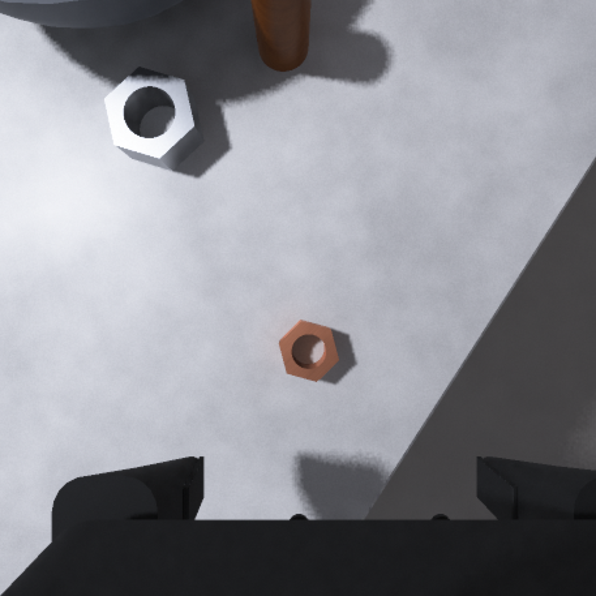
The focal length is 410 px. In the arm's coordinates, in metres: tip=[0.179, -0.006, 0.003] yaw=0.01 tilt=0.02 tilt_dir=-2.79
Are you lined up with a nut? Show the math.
Nut: at (313, 368)
Spot straight below the gripper: (328, 427)
Offset right in the picture ≈ -0.009 m
Offset up in the picture ≈ 0.032 m
Picture right, in the arm's axes = (cos(yaw), sin(yaw)) = (cos(0.01), sin(0.01)) = (1.000, 0.010)
Picture up, in the arm's axes = (-sin(yaw), cos(yaw)) = (-0.010, 1.000)
Move = offset right × picture right + offset up × picture up = -0.009 × (1.000, 0.010) + 0.032 × (-0.010, 1.000) = (-0.009, 0.032) m
Goal = tip + move = (0.179, -0.006) + (-0.009, 0.032) = (0.170, 0.026) m
Distance to move = √((-0.009)² + 0.032²) = 0.033 m
Lined up (within 0.02 m)? 0.033 ≥ 0.02, so no
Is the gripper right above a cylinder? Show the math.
Cylinder: at (281, 16)
Spot straight below the gripper: (328, 427)
Offset right in the picture ≈ -0.024 m
Offset up in the picture ≈ 0.181 m
Picture right, in the arm's axes = (cos(yaw), sin(yaw)) = (cos(0.01), sin(0.01)) = (1.000, 0.010)
Picture up, in the arm's axes = (-sin(yaw), cos(yaw)) = (-0.010, 1.000)
Move = offset right × picture right + offset up × picture up = -0.024 × (1.000, 0.010) + 0.181 × (-0.010, 1.000) = (-0.026, 0.181) m
Goal = tip + move = (0.179, -0.006) + (-0.026, 0.181) = (0.153, 0.175) m
Distance to move = √((-0.026)² + 0.181²) = 0.183 m
Lined up (within 0.02 m)? 0.183 ≥ 0.02, so no
